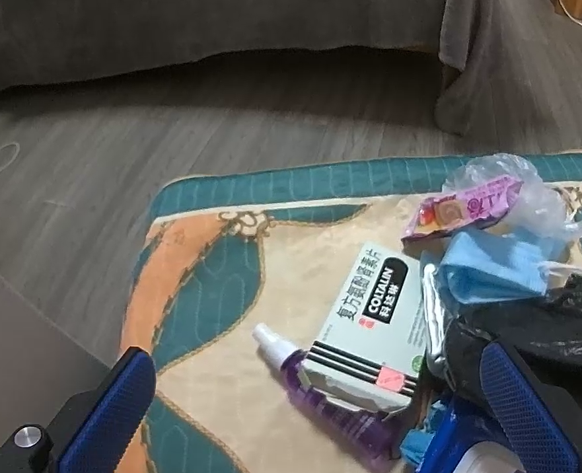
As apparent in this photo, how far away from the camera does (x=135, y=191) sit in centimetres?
78.4

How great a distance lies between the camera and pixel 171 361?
0.995ft

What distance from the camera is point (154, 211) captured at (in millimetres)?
409

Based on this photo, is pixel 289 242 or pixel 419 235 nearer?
pixel 419 235

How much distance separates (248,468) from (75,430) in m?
0.213

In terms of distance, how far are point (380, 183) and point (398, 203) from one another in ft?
0.086

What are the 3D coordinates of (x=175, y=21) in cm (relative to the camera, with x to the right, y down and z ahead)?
(-27.4, -49.2, 81.9)

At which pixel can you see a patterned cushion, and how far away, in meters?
[213, 275], 0.349 meters

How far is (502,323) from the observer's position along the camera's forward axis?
21.7 centimetres

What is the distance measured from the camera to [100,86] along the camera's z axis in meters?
1.088

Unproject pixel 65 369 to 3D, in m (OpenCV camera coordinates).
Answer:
(-0.197, 0.114, 0.299)

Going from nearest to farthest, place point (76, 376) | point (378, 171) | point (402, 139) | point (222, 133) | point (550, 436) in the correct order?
point (550, 436)
point (76, 376)
point (378, 171)
point (402, 139)
point (222, 133)

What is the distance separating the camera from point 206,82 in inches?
39.15

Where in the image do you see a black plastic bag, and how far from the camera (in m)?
[549,339], 0.193 m

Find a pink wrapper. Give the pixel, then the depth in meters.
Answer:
(485, 201), 0.280 meters

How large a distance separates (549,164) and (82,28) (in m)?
1.102

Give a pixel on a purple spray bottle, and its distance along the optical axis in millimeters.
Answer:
[320,404], 250 millimeters

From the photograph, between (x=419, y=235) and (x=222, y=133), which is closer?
(x=419, y=235)

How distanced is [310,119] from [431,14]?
0.340m

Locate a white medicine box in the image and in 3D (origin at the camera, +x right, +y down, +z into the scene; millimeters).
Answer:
[372, 320], at (55, 57, 268)

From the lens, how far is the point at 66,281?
2.215 ft

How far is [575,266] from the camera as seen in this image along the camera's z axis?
299 mm
